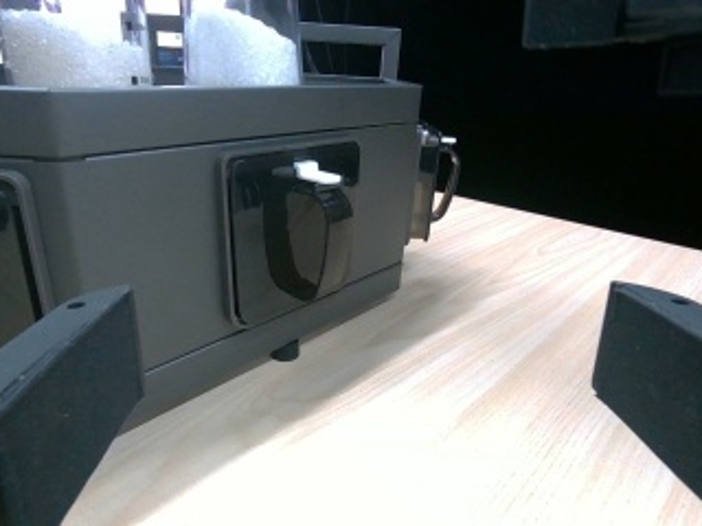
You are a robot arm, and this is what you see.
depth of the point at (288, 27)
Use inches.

9.3 in

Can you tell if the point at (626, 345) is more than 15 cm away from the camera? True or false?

false

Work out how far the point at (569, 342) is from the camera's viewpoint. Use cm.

30.1 cm

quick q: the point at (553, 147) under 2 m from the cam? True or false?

true

